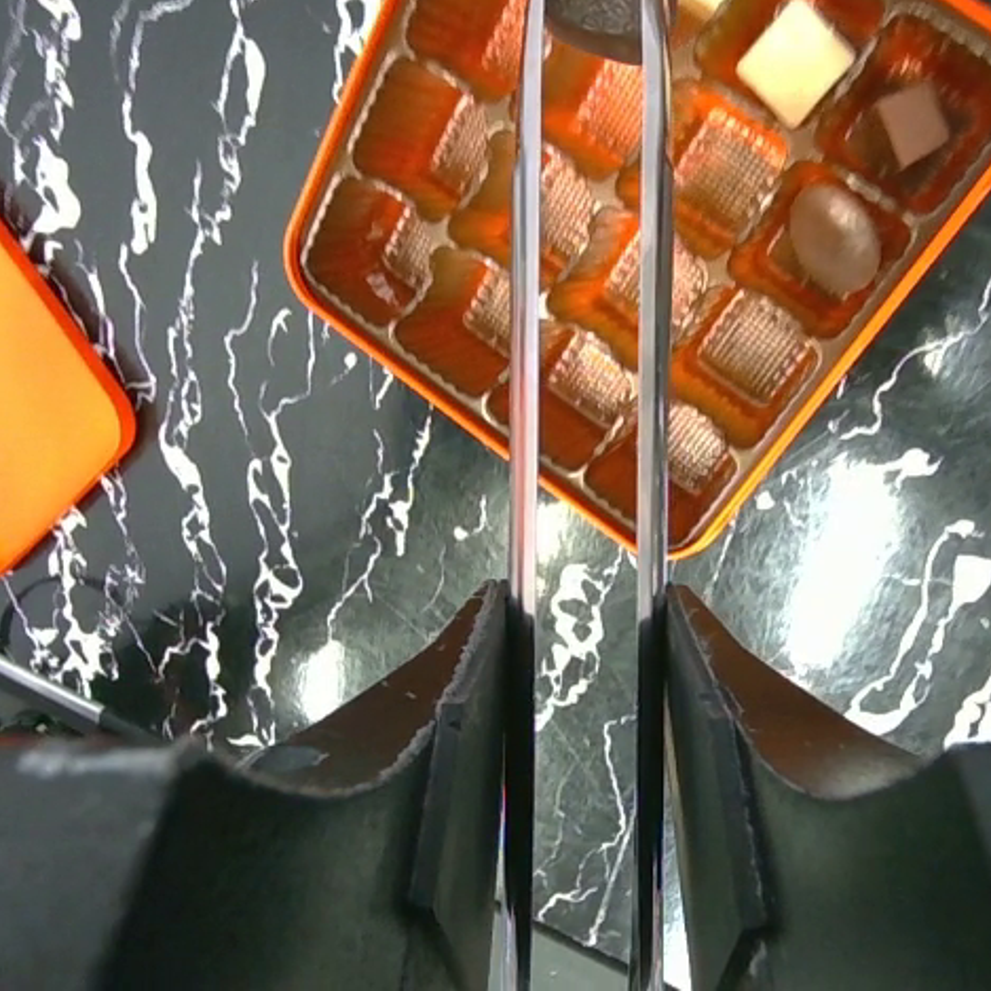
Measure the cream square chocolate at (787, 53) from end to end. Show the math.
Real size ≈ 2.7 cm
Edge pixels: (765, 30), (826, 92)
Size in pixels = √((826 - 765)² + (92 - 30)²) = 87 px
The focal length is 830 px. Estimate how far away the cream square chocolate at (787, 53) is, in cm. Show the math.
Distance = focal length × real size / size in pixels = 830 × 2.7 / 87 = 25.8 cm
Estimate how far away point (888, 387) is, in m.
0.293
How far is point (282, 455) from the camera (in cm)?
39.1
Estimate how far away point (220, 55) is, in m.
0.341
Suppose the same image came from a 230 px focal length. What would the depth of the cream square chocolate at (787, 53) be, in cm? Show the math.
Distance = focal length × real size / size in pixels = 230 × 2.7 / 87 = 7.1 cm
